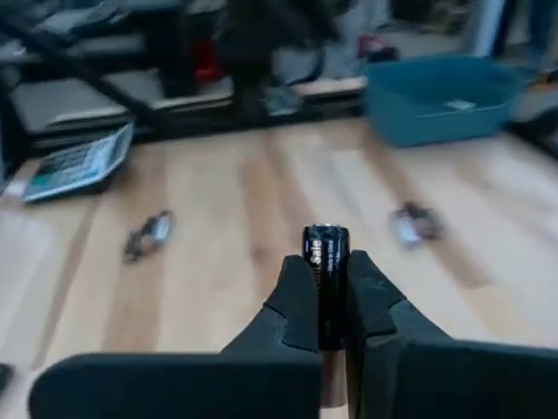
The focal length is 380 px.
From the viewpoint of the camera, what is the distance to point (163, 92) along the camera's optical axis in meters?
0.907

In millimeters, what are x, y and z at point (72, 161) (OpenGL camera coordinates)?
(-285, 66, -512)

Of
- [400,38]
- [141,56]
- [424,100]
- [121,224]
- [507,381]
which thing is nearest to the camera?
[507,381]

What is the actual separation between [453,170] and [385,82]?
20.0 centimetres

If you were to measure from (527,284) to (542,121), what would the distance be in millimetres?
294

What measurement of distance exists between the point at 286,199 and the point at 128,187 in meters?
0.212

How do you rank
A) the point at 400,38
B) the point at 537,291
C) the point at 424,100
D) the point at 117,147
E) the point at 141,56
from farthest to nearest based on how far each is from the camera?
the point at 400,38 > the point at 141,56 > the point at 424,100 > the point at 117,147 > the point at 537,291

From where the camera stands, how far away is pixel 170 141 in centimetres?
58.9

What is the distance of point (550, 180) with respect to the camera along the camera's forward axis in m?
0.443

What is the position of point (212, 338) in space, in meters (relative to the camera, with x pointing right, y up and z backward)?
(-0.054, -0.104, -0.302)

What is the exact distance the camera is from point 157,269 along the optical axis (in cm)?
36.8

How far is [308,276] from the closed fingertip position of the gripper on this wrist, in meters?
0.019

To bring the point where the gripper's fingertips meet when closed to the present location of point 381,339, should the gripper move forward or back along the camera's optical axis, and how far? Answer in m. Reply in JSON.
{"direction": "back", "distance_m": 0.048}

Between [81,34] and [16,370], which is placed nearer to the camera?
[16,370]

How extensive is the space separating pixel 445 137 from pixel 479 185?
0.355 ft

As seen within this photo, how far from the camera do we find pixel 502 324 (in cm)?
29.6

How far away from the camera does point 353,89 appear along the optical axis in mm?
656

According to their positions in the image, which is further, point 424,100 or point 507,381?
point 424,100

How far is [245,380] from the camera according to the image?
3.4 centimetres

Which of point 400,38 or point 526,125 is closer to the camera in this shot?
point 526,125

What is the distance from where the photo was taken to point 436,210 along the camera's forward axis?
0.414m

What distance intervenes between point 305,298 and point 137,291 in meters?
0.307

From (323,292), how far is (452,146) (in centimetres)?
50.2

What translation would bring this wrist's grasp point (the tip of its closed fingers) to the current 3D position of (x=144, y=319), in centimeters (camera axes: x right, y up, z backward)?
(-12.5, -7.5, -21.1)

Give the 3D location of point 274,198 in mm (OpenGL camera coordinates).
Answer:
(-5, 13, -452)

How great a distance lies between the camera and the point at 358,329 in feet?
0.212

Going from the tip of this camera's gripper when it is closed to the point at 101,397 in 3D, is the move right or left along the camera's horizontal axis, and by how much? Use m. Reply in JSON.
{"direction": "left", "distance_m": 0.026}
